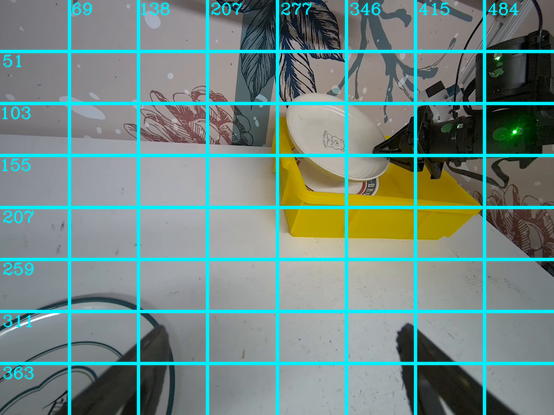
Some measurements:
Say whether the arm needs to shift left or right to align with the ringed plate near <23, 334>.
Left.
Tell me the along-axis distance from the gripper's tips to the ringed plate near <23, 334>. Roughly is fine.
3 inches.
